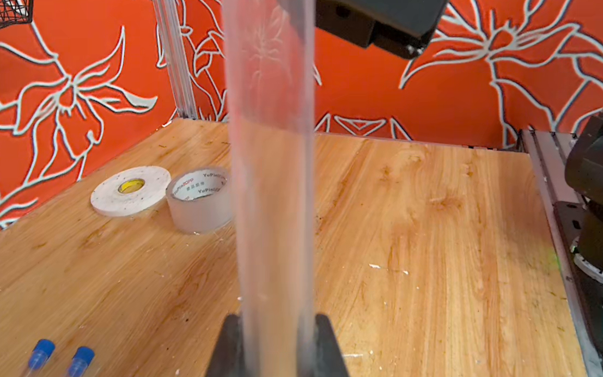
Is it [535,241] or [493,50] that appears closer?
[535,241]

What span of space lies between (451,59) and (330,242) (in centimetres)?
39.2

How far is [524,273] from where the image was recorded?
407mm

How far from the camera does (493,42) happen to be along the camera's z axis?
596 mm

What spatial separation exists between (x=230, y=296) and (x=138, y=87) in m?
0.556

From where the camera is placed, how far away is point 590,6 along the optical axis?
1.739ft

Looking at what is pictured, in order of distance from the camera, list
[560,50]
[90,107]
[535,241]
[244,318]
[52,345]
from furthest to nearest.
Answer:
[90,107]
[560,50]
[535,241]
[52,345]
[244,318]

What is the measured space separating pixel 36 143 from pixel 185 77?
35.8cm

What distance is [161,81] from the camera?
0.832 metres

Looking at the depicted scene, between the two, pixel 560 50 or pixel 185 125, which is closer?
pixel 560 50

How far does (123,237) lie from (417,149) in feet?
1.546

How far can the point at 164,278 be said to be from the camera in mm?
438

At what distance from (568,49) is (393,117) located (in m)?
0.293

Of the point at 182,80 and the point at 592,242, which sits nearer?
the point at 592,242

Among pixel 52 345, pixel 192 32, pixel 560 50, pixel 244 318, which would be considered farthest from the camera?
pixel 192 32

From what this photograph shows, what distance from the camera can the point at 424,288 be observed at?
0.401 m

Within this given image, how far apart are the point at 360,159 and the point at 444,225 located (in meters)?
0.188

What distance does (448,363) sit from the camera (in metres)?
0.338

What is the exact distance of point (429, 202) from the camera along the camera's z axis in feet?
1.683

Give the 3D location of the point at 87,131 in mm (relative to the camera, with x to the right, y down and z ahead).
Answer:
(-409, -105, 677)

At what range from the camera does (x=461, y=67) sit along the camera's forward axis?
2.078 ft

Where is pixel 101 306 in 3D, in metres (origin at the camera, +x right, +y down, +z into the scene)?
(-0.218, 0.117, 0.413)

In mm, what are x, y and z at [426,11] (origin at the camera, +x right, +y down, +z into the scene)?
(39, -52, 110)
